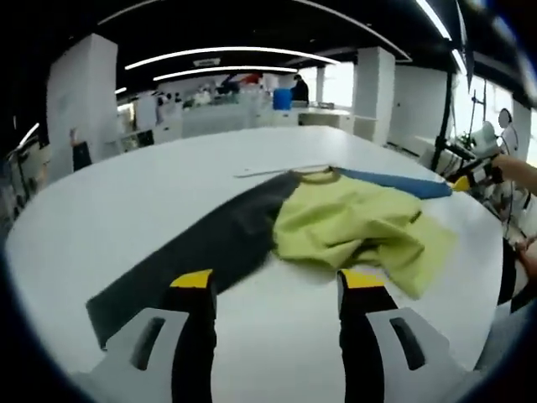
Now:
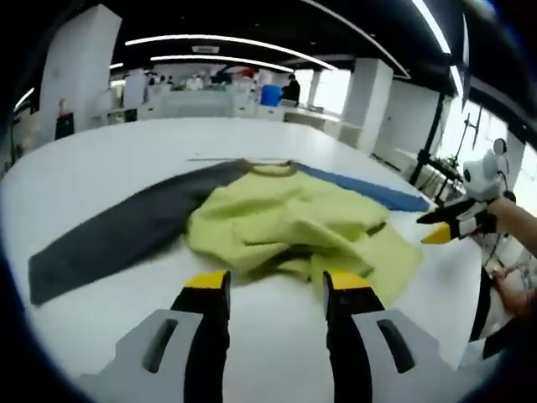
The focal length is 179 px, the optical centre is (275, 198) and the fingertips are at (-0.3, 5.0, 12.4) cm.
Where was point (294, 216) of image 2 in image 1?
[360, 216]
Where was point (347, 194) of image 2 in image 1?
[388, 191]
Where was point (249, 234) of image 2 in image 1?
[327, 237]
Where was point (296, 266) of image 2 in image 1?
[369, 256]
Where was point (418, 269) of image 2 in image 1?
[454, 246]
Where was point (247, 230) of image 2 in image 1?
[324, 234]
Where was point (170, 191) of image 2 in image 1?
[244, 209]
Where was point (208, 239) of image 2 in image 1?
[295, 247]
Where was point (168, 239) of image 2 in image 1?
[262, 252]
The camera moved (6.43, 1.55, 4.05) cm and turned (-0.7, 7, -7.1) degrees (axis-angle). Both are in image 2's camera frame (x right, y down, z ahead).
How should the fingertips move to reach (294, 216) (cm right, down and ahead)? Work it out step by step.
In image 1: (360, 216)
Lens distortion: too large to triangulate
Estimated depth: about 17.0 cm
Right of the camera = (x - centre x) * depth / focal length = (294 - 275) * 17.0 / 179 = 1.8 cm
Down from the camera = (y - centre y) * depth / focal length = (216 - 198) * 17.0 / 179 = 1.7 cm
Offset = (right, down, depth) - fingertips = (1.8, 1.7, 17.0) - (-0.3, 5.0, 12.4) = (2.1, -3.3, 4.6) cm
Would the fingertips close on that exact spot? no
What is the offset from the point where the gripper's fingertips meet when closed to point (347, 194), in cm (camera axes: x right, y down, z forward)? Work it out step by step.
In image 1: (388, 191)
Lens distortion: too large to triangulate
Estimated depth: about 32.9 cm
Right of the camera: about 14.1 cm
Down from the camera: about -0.8 cm
Offset = (right, down, depth) - fingertips = (14.1, -0.8, 32.9) - (-0.3, 5.0, 12.4) = (14.4, -5.8, 20.5) cm
Would the fingertips close on that exact spot? no
